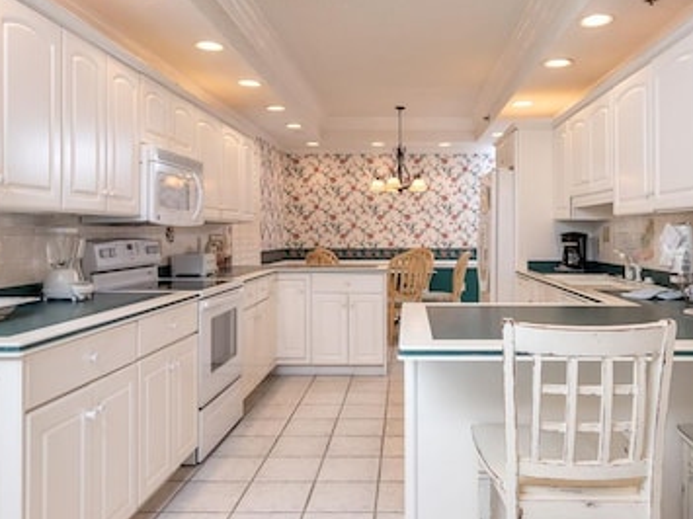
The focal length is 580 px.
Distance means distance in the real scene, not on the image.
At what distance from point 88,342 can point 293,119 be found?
366 cm

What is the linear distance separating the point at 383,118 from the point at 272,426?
12.2 feet

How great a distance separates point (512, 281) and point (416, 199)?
3.26 metres

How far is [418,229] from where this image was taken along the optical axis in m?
7.61

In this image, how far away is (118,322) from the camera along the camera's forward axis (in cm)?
230

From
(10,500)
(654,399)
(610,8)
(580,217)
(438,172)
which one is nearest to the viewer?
(654,399)

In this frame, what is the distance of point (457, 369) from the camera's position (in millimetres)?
1817

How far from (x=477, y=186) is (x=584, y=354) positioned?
6.62m

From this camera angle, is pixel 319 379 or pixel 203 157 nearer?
pixel 203 157

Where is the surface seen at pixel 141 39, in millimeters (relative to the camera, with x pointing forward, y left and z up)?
(3353, 1081, 1197)

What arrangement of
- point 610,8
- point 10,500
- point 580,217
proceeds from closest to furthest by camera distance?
point 10,500, point 610,8, point 580,217

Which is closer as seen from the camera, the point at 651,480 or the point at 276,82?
the point at 651,480

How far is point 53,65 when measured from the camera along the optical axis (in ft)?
7.72

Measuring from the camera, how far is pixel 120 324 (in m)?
2.32

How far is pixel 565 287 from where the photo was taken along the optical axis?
3.37m

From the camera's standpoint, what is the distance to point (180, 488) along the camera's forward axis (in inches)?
115

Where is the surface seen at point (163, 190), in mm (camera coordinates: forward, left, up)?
(3255, 935, 369)

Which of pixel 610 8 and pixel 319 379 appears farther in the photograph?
pixel 319 379

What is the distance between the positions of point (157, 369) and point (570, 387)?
75.6 inches

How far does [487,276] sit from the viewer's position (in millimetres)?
4963

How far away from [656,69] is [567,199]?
1574 millimetres

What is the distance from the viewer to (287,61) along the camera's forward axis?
4354 millimetres

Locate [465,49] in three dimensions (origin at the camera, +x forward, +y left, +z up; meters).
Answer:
(4.01, -0.86, 1.49)
